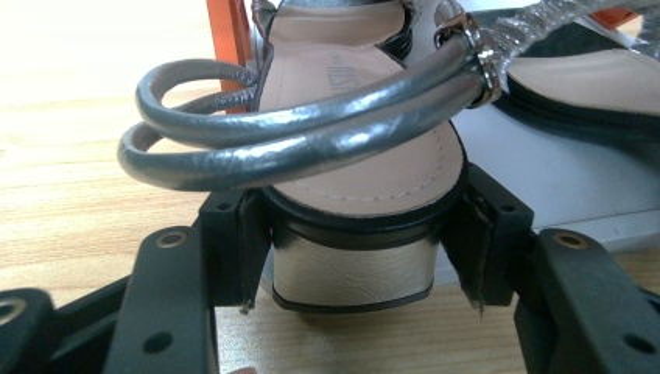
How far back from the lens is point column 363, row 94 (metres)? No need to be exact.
0.08 metres.
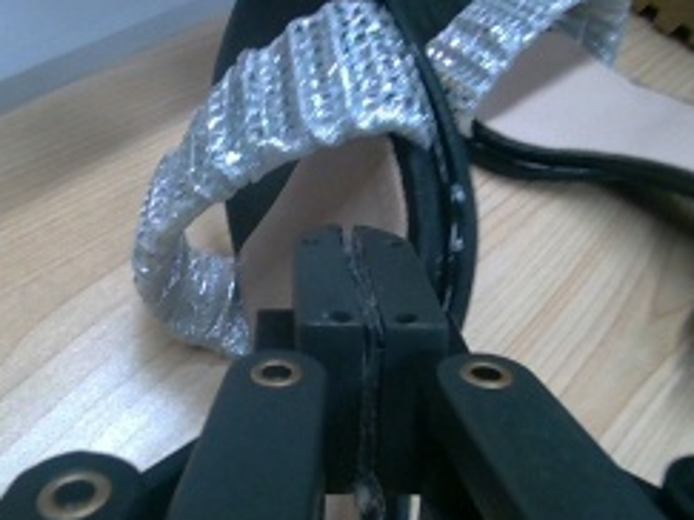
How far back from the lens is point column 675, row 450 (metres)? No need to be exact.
0.20 metres.
